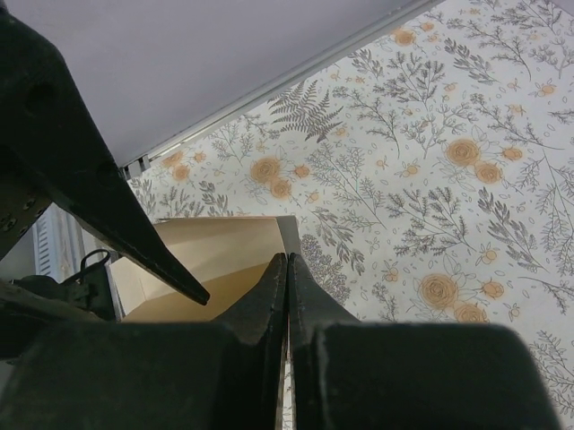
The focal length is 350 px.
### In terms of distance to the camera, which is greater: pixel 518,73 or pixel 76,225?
pixel 76,225

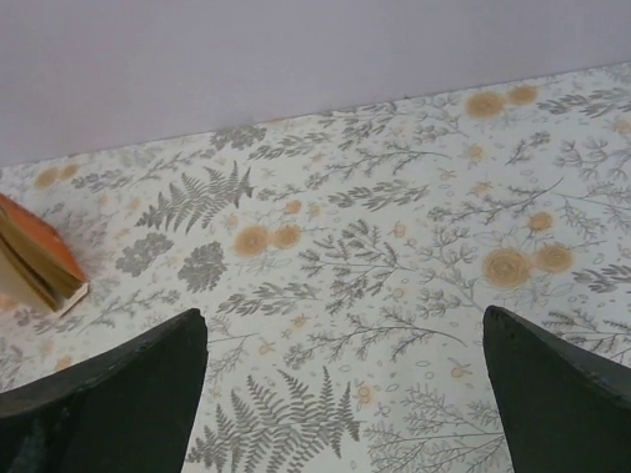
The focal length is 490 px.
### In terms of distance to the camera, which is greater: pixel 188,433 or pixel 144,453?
pixel 188,433

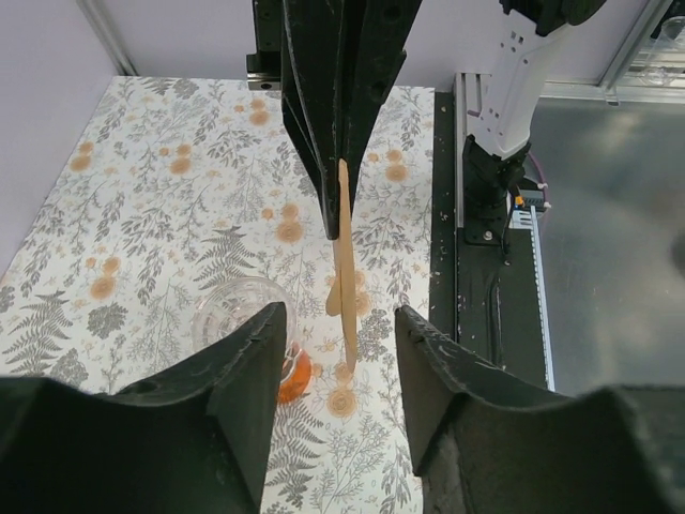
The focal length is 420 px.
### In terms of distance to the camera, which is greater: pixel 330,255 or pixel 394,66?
pixel 330,255

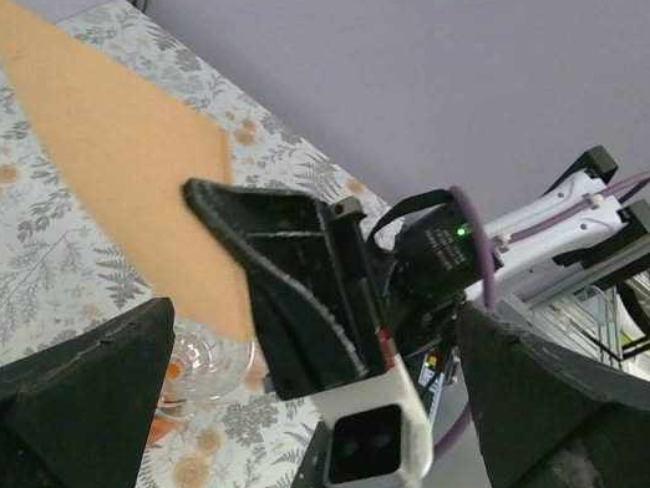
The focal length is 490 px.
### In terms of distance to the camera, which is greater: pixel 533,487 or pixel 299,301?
pixel 299,301

